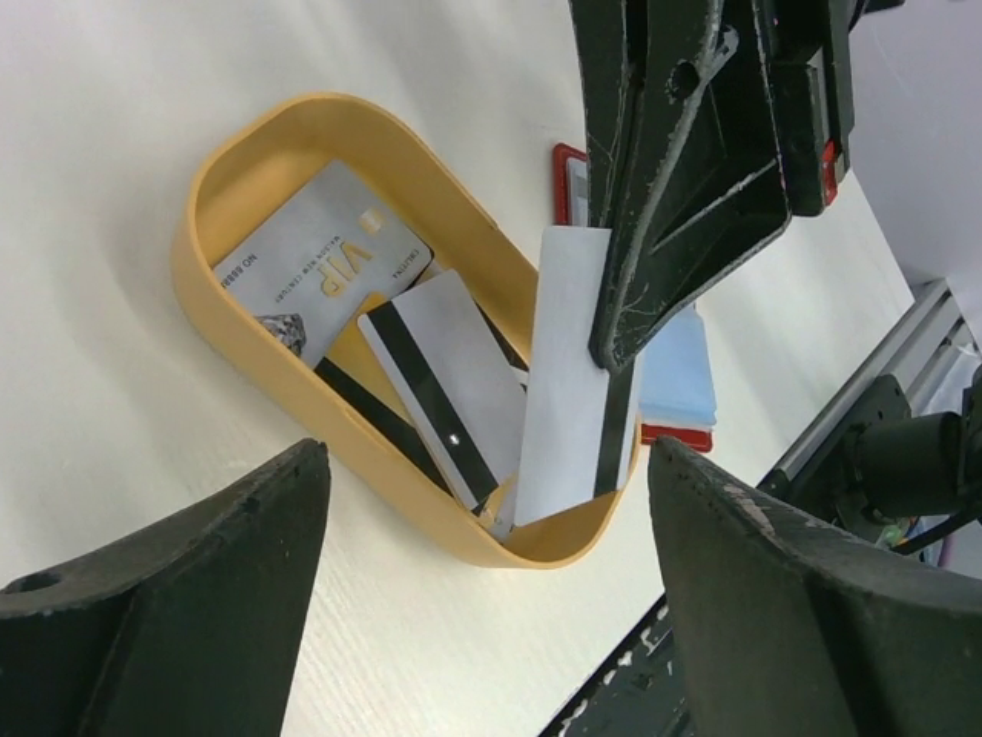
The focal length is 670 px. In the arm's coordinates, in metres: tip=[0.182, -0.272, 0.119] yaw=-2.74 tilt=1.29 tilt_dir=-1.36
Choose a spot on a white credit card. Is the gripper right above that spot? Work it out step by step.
White credit card: pixel (582, 399)
Where the gripper would land: (315, 513)
Offset right in the picture ≈ 0.044 m
Offset up in the picture ≈ 0.025 m
Picture right, in the arm's axes = (cos(yaw), sin(yaw)) = (cos(-2.74), sin(-2.74)) = (-0.920, -0.391)
Picture up, in the arm's axes = (-sin(yaw), cos(yaw)) = (0.391, -0.920)
Move = offset right × picture right + offset up × picture up = 0.044 × (-0.920, -0.391) + 0.025 × (0.391, -0.920) = (-0.031, -0.040) m
New position = tip + move = (0.182, -0.272) + (-0.031, -0.040) = (0.151, -0.312) m
Length of the move = √((-0.031)² + (-0.040)²) = 0.051 m
Lined up (within 0.02 m)? 0.051 ≥ 0.02, so no
